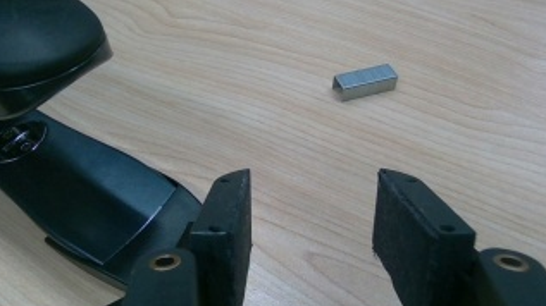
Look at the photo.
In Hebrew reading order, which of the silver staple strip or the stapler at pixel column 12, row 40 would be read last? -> The stapler.
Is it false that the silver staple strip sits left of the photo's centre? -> Yes.
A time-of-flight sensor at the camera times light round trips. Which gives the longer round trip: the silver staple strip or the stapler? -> The silver staple strip.
